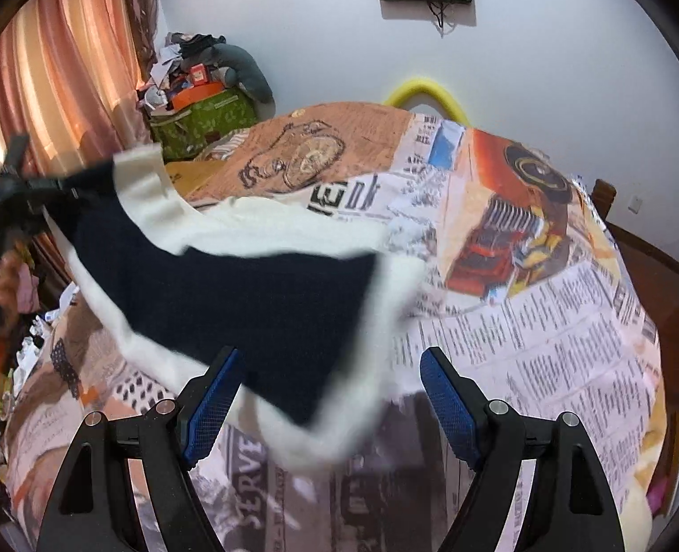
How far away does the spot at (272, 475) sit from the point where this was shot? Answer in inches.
5.3 inches
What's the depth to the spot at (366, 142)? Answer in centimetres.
48.5 centimetres
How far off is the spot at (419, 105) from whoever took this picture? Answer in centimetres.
108.4 centimetres
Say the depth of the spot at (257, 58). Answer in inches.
45.9 inches
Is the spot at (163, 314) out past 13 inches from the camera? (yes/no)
no
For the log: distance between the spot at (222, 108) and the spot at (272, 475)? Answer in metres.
1.606 metres
